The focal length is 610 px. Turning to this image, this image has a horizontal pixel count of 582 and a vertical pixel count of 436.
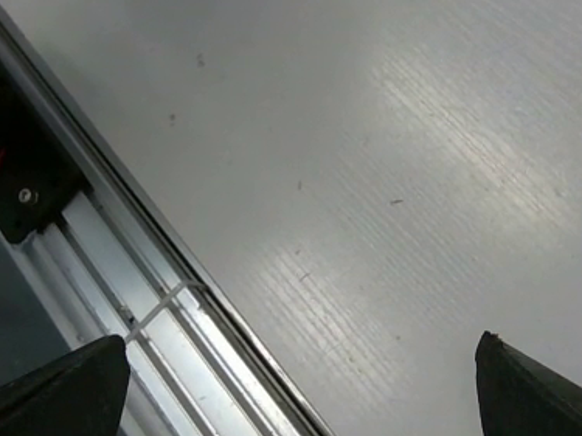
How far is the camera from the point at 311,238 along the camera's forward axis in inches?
13.65

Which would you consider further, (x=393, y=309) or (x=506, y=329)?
(x=393, y=309)

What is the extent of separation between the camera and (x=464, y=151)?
32.3 centimetres

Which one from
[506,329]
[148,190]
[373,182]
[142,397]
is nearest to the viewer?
[506,329]

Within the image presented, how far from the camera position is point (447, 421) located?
0.967ft

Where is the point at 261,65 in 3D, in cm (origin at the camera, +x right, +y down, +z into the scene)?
(-1.8, -9.3, 38.6)

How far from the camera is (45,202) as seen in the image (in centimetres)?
41.6

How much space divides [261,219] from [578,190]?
173mm

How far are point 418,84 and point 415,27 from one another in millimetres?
35

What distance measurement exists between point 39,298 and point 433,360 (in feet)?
0.867

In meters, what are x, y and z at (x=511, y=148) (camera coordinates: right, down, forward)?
(0.114, -0.036, 0.314)

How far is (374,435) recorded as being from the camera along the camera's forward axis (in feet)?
1.009

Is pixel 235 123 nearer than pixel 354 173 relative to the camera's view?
No

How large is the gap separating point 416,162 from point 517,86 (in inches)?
2.54

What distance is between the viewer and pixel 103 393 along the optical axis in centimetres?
13.2

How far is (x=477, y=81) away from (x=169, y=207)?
197 mm

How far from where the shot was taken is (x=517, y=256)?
0.300 meters

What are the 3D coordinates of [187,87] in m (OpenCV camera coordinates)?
(-0.066, -0.083, 0.405)

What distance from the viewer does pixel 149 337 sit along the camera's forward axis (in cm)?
37.2

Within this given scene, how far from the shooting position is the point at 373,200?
0.337 metres

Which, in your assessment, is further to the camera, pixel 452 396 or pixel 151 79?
pixel 151 79

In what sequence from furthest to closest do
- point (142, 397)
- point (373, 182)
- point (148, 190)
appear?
point (148, 190), point (142, 397), point (373, 182)

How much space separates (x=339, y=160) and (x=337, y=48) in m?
0.069
